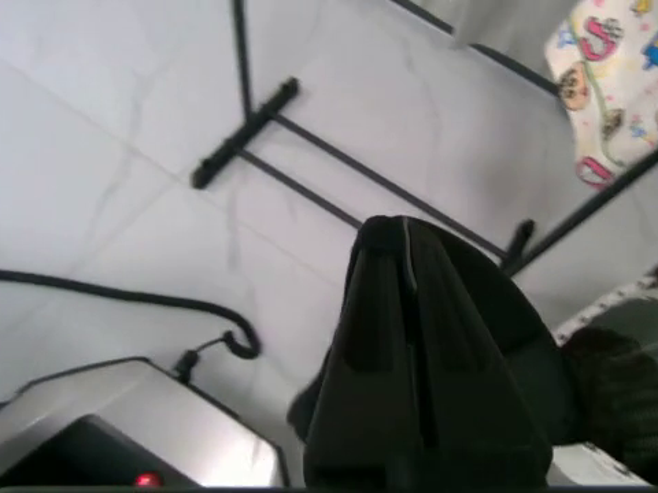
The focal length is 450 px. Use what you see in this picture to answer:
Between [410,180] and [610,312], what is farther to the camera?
[410,180]

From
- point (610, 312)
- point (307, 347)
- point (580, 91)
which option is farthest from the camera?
point (307, 347)

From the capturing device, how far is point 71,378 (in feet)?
2.08

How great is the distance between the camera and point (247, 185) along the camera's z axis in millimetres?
1075

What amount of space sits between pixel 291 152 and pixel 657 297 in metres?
0.83

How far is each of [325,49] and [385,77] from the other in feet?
0.63

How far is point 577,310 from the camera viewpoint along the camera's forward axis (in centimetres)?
102.2

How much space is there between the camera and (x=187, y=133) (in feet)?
3.68

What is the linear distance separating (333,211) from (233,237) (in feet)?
0.78

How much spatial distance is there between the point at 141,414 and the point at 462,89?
3.753 feet

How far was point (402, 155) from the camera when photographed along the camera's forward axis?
115.9 centimetres

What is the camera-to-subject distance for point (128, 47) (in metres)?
1.21

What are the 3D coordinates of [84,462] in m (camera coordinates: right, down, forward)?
(-0.319, 0.283, 0.601)

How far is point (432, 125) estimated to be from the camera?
1210mm

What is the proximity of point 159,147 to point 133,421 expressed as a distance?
68.9 cm

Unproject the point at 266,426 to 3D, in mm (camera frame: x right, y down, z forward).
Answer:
(-119, 345, 861)

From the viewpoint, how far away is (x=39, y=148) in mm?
1061

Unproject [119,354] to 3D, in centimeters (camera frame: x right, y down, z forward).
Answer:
(-40.5, 20.9, 89.1)

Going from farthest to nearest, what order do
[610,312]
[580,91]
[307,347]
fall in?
[307,347] > [610,312] > [580,91]

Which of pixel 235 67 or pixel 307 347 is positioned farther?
pixel 235 67

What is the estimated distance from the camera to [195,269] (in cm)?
97.6

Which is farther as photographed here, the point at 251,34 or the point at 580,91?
the point at 251,34

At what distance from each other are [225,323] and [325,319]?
206 millimetres
